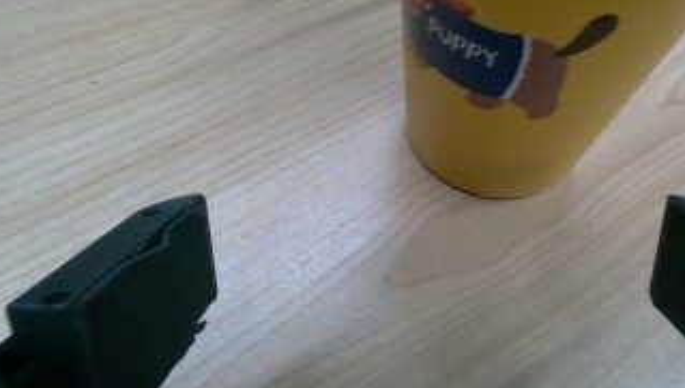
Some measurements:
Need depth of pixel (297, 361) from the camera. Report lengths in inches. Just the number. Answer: 4.9
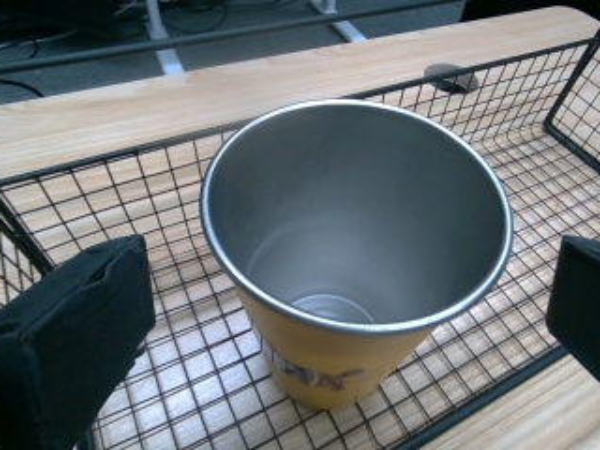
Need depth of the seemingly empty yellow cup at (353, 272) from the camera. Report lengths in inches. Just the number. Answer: 7.6
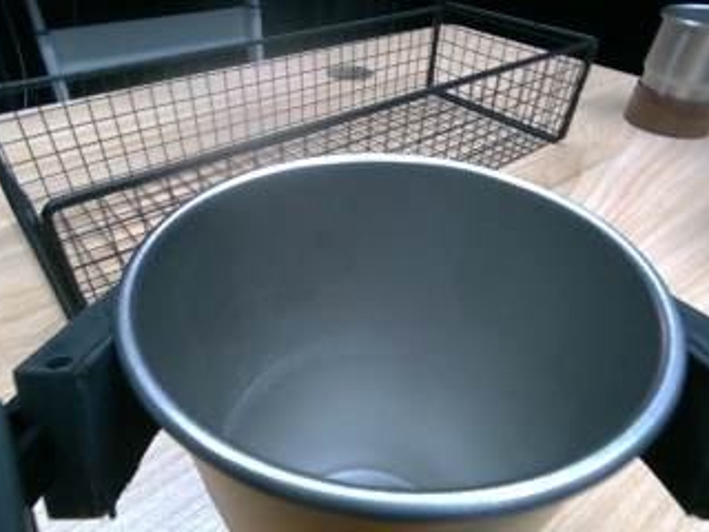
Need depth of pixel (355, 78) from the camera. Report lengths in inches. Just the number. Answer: 19.3
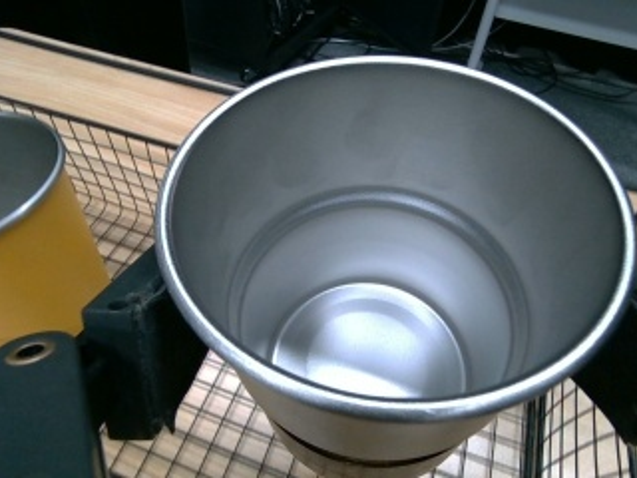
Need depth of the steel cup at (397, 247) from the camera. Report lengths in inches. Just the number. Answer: 4.7
